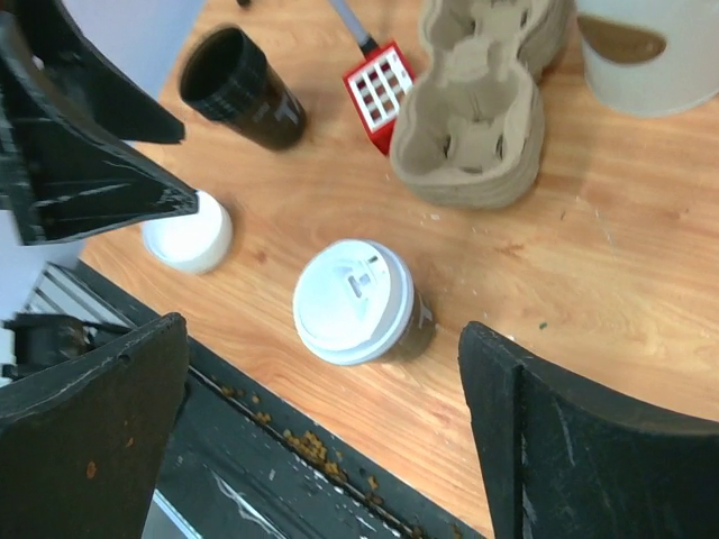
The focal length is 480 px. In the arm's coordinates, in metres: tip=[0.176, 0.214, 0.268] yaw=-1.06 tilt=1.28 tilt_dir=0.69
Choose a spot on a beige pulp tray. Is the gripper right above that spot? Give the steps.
Beige pulp tray: pixel (470, 122)
Where the gripper would land: (508, 394)
Offset right in the image ≈ 0.002 m
Offset up in the image ≈ 0.213 m
Image right, in the arm's axes = (cos(yaw), sin(yaw)) = (cos(-1.06), sin(-1.06)) = (0.489, -0.872)
Image up, in the arm's axes = (-sin(yaw), cos(yaw)) = (0.872, 0.489)
Move = offset right × image right + offset up × image up = 0.002 × (0.489, -0.872) + 0.213 × (0.872, 0.489) = (0.187, 0.102) m
Goal = tip + move = (0.176, 0.214) + (0.187, 0.102) = (0.363, 0.316) m
Distance to move = √(0.187² + 0.102²) = 0.213 m
Lined up (within 0.02 m)? 0.213 ≥ 0.02, so no
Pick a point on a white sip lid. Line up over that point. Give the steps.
White sip lid: pixel (185, 238)
Where the gripper would land: (508, 394)
Offset right in the image ≈ -0.321 m
Offset up in the image ≈ 0.181 m
Image right, in the arm's axes = (cos(yaw), sin(yaw)) = (cos(-1.06), sin(-1.06)) = (0.489, -0.872)
Image up, in the arm's axes = (-sin(yaw), cos(yaw)) = (0.872, 0.489)
Move = offset right × image right + offset up × image up = -0.321 × (0.489, -0.872) + 0.181 × (0.872, 0.489) = (0.001, 0.368) m
Goal = tip + move = (0.176, 0.214) + (0.001, 0.368) = (0.177, 0.582) m
Distance to move = √(0.001² + 0.368²) = 0.368 m
Lined up before moving (within 0.02 m)? 0.368 ≥ 0.02, so no
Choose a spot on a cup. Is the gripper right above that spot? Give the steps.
Cup: pixel (235, 90)
Where the gripper would land: (508, 394)
Offset right in the image ≈ -0.189 m
Offset up in the image ≈ 0.274 m
Image right, in the arm's axes = (cos(yaw), sin(yaw)) = (cos(-1.06), sin(-1.06)) = (0.489, -0.872)
Image up, in the arm's axes = (-sin(yaw), cos(yaw)) = (0.872, 0.489)
Move = offset right × image right + offset up × image up = -0.189 × (0.489, -0.872) + 0.274 × (0.872, 0.489) = (0.147, 0.299) m
Goal = tip + move = (0.176, 0.214) + (0.147, 0.299) = (0.323, 0.513) m
Distance to move = √(0.147² + 0.299²) = 0.333 m
Lined up (within 0.02 m)? 0.333 ≥ 0.02, so no
